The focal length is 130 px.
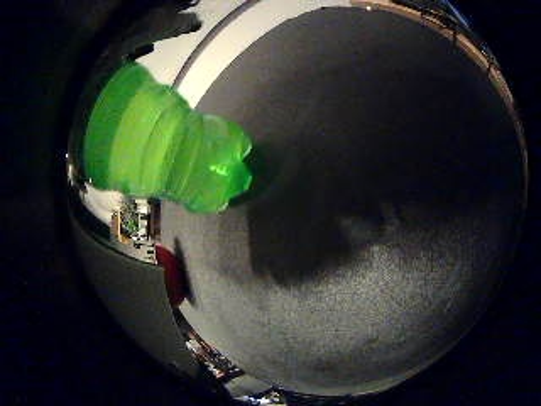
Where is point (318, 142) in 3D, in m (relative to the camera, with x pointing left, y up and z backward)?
(-0.015, 0.017, -0.077)

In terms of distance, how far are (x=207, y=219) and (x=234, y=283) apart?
0.077 m

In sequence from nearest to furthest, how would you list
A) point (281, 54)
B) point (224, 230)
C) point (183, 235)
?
1. point (224, 230)
2. point (281, 54)
3. point (183, 235)

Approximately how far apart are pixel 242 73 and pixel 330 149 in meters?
0.248

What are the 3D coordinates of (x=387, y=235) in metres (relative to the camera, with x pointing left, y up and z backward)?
(-0.041, -0.028, -0.045)

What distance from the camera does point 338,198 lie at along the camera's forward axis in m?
0.062

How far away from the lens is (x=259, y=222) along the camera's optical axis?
84 mm

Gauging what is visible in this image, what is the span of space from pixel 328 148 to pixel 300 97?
0.177 feet

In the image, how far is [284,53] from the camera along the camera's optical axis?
0.458 feet

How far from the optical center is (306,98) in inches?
3.58

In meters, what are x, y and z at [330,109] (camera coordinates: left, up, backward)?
(-0.024, 0.041, -0.078)

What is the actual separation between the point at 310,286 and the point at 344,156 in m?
0.073

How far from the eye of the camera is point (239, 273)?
8.0 cm

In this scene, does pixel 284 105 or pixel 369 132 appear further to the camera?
pixel 284 105

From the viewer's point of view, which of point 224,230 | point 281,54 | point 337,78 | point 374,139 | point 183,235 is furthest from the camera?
point 183,235

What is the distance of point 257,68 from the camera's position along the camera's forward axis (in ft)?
0.545

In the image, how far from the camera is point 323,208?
2.56 inches

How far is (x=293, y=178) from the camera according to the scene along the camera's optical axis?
0.080 m

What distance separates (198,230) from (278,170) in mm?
142

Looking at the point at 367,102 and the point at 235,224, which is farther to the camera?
the point at 235,224

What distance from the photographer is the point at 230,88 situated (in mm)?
203

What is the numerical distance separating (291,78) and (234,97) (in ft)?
0.374
